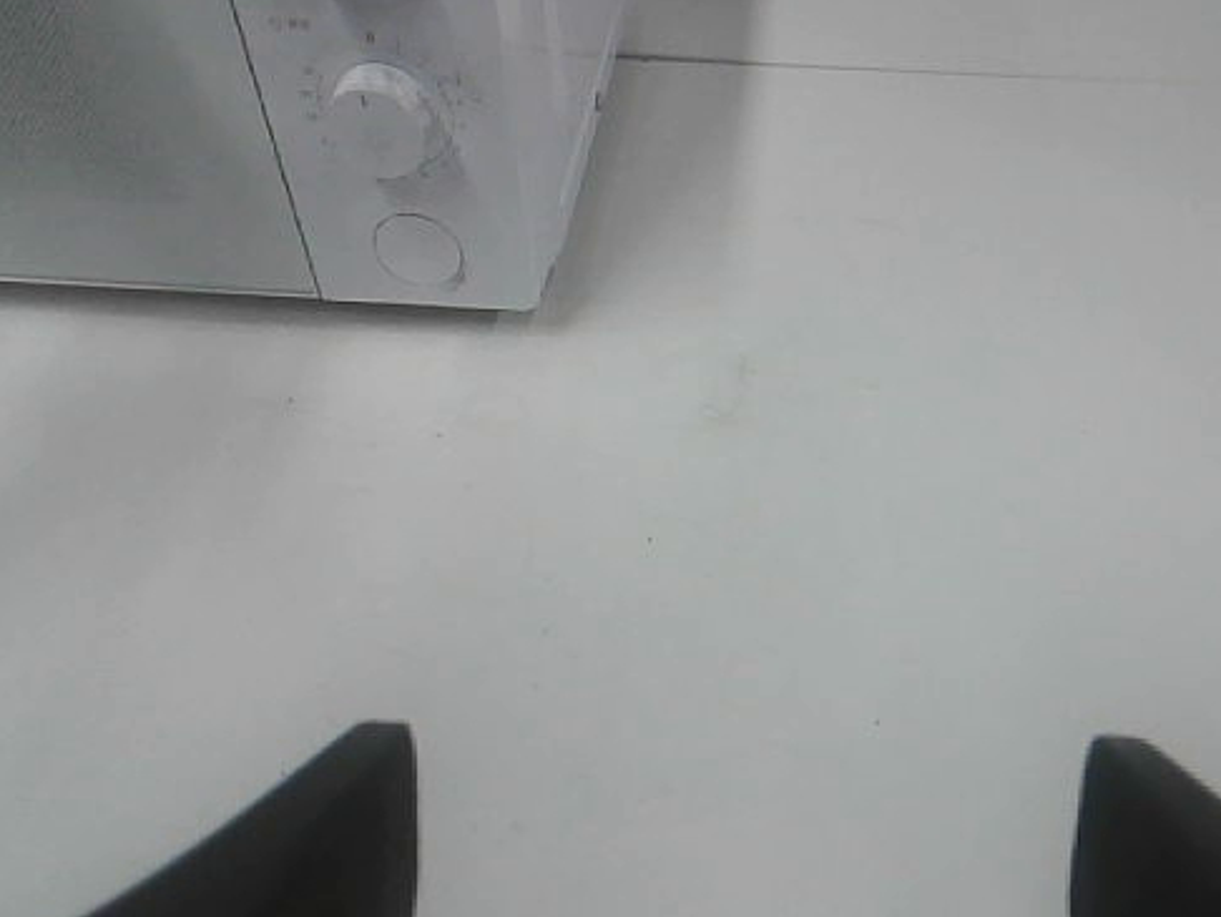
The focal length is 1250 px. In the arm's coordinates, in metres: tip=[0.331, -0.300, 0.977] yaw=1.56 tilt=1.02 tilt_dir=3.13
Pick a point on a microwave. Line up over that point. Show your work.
Microwave: at (315, 116)
Spot straight below the gripper: below the image
Gap right in the image: about -0.156 m
Gap up in the image: about 0.345 m
Image right, in the arm's axes = (cos(yaw), sin(yaw)) = (cos(1.56), sin(1.56)) = (0.011, 1.000)
Image up, in the arm's axes = (-sin(yaw), cos(yaw)) = (-1.000, 0.011)
Move = gap right * image right + gap up * image up = -0.156 * (0.011, 1.000) + 0.345 * (-1.000, 0.011) = (-0.347, -0.152) m
New position = tip + move = (0.331, -0.300) + (-0.347, -0.152) = (-0.016, -0.452) m
Distance to move = sqrt((-0.347)^2 + (-0.152)^2) = 0.379 m
Lined up before moving (within 0.02 m)? 0.379 >= 0.02, so no
